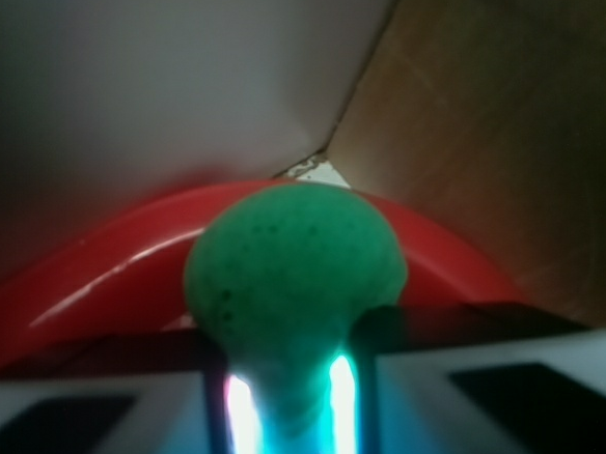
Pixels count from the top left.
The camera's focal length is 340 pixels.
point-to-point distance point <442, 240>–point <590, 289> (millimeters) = 26
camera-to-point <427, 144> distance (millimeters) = 66
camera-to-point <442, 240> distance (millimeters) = 68
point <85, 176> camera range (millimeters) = 50
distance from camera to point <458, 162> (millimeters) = 63
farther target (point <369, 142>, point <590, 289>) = point <369, 142>
